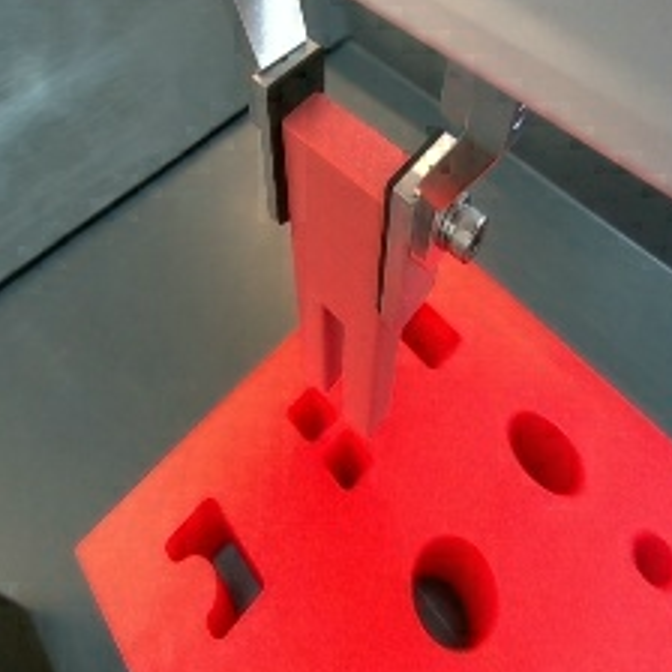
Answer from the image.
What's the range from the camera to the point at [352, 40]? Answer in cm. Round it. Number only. 47
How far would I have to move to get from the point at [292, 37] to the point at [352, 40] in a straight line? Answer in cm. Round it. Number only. 37
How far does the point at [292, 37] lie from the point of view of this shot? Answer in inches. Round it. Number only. 5
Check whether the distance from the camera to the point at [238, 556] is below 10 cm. no
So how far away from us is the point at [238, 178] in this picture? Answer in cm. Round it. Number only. 38
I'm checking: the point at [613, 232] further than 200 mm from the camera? yes
